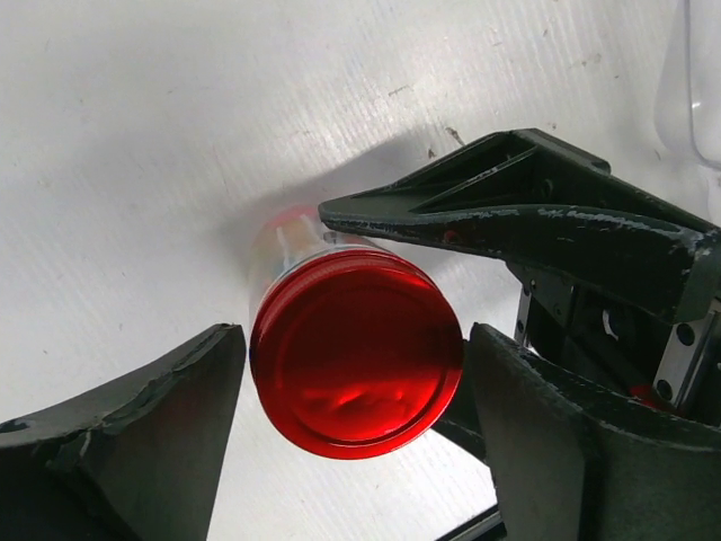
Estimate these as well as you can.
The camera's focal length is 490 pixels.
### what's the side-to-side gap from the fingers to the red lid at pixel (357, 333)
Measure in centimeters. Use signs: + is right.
0.1

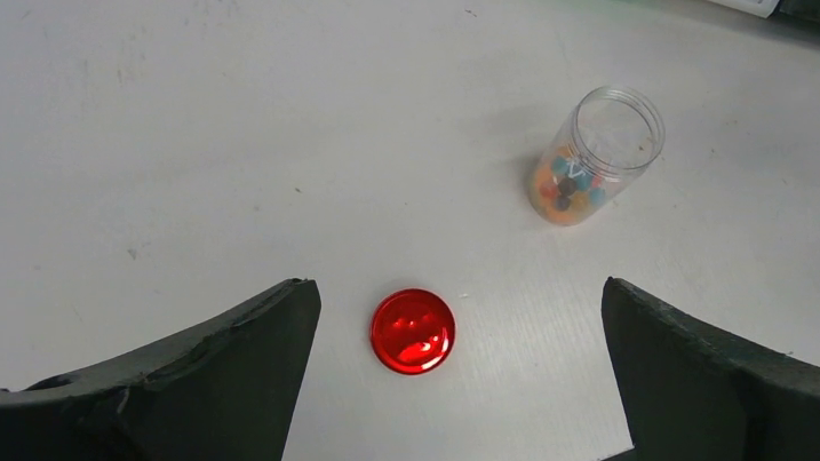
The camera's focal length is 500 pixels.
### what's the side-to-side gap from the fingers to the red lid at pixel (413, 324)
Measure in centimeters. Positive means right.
-3.6

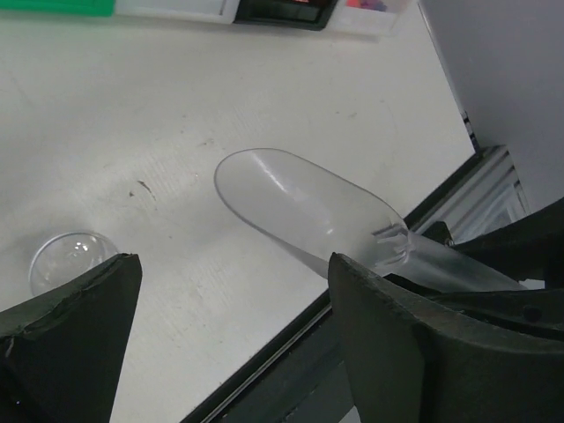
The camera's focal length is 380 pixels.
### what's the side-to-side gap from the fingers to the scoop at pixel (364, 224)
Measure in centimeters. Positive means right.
7.7

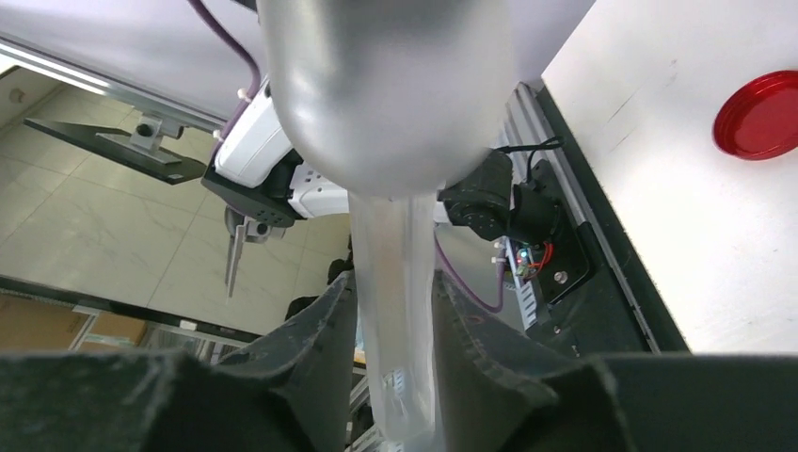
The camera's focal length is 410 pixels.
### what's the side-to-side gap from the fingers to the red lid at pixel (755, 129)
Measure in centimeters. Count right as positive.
26.7

